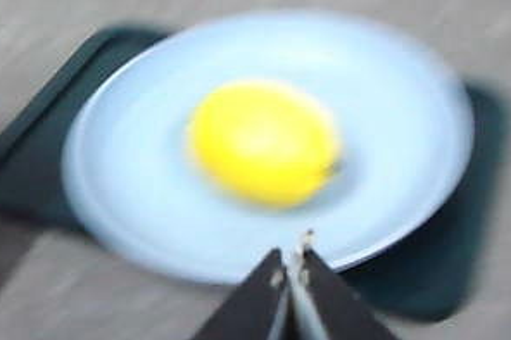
What's the distance from my viewpoint to the lemon at <263, 144>, in meters? Round it.
0.35
Camera distance of the plate at <408, 95>, in meters? Round it.
0.42
Teleop here, how wide is the lemon at <263, 144> so I can set the jaws, in meters? Round it.
0.07
